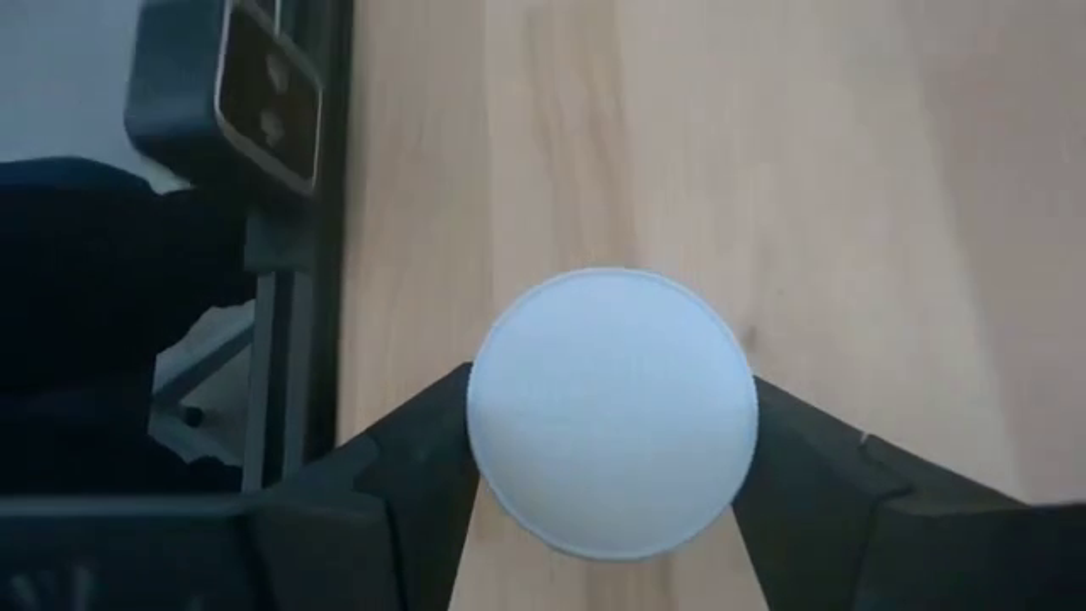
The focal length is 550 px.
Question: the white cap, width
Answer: 4.5 cm

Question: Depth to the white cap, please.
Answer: 8.7 cm

